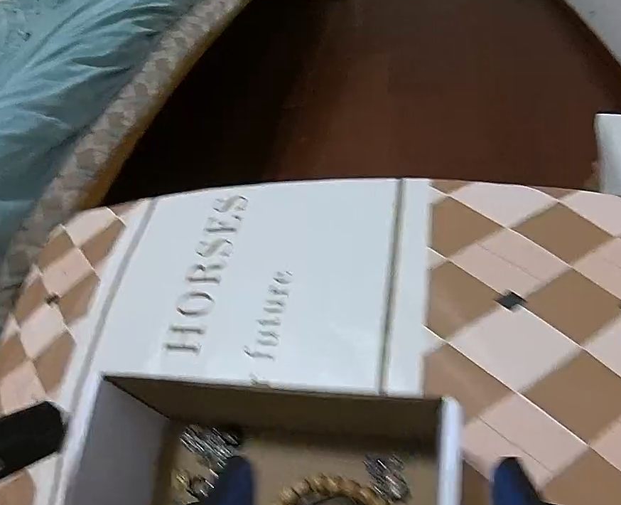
Question: Distance from camera to the spot at (x=398, y=109) minus distance to the spot at (x=607, y=395): what is it? Tell me briefly.
Answer: The depth of the spot at (x=398, y=109) exceeds that of the spot at (x=607, y=395) by 0.972 metres.

Question: Distance from camera to the spot at (x=200, y=169) minus distance to the spot at (x=479, y=353): what is it? Tell me briefly.
Answer: The depth of the spot at (x=200, y=169) exceeds that of the spot at (x=479, y=353) by 0.975 metres.

Question: Distance from camera to the spot at (x=612, y=67) minus distance to the spot at (x=108, y=316): what is it? Tell me briefly.
Answer: The depth of the spot at (x=612, y=67) exceeds that of the spot at (x=108, y=316) by 0.767 metres.

Question: How much distance separates the camera from the spot at (x=400, y=104)? Tell me briefly.
Answer: The spot at (x=400, y=104) appears at a camera distance of 1.184 metres.

Question: Distance, the spot at (x=479, y=353) to the spot at (x=607, y=395)? Tell me briefly.
Answer: The straight-line distance between the spot at (x=479, y=353) and the spot at (x=607, y=395) is 0.082 metres.

Question: For the log: distance between the spot at (x=108, y=316) and the spot at (x=612, y=67)? Tell me briefly.
Answer: Taking depth into account, the spot at (x=108, y=316) and the spot at (x=612, y=67) are 1.518 metres apart.

